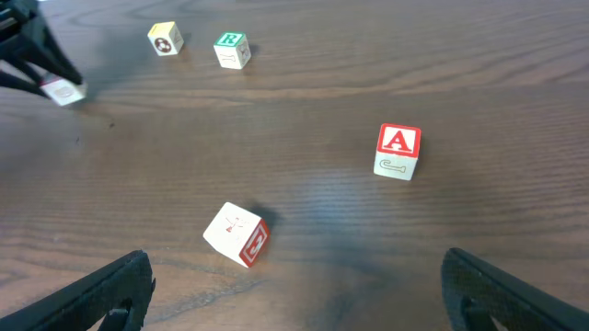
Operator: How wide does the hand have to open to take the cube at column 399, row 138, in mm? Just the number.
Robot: 28
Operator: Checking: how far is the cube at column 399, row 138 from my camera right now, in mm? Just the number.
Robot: 225
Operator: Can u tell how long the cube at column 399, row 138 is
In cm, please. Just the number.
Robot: 4.0
